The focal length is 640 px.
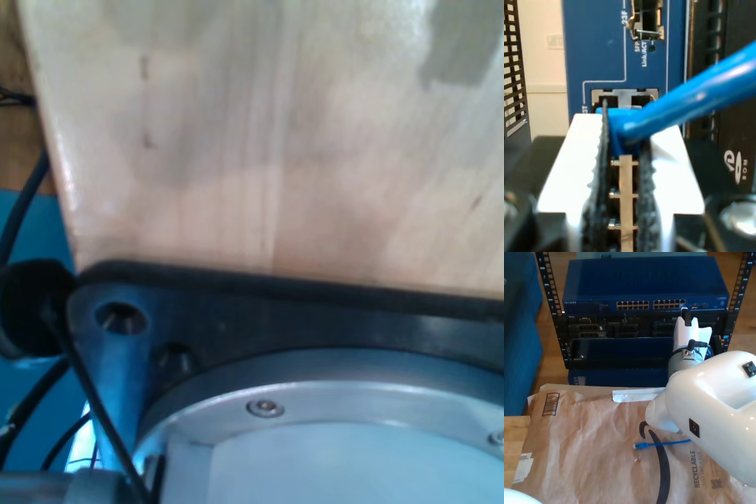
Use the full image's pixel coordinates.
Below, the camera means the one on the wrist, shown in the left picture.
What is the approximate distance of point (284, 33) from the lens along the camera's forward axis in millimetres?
99

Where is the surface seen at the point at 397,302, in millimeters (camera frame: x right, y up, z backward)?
(30, -10, -136)

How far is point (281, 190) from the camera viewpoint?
4.75 inches

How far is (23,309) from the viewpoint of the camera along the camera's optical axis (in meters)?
0.15

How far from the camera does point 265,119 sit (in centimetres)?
11.0

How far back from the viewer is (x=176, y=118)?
0.11m

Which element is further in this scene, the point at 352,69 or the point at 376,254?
the point at 376,254

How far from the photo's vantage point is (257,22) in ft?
0.32

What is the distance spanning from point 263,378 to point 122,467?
0.05 m

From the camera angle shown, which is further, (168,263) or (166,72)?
(168,263)

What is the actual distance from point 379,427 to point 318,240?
44 millimetres

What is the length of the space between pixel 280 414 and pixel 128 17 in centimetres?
8.9

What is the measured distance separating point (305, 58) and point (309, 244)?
0.134 ft

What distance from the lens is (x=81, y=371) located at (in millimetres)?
148

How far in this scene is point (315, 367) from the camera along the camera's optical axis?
13.4cm

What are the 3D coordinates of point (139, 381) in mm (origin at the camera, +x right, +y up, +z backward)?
(-29, -33, -162)

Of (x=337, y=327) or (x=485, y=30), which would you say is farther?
(x=337, y=327)
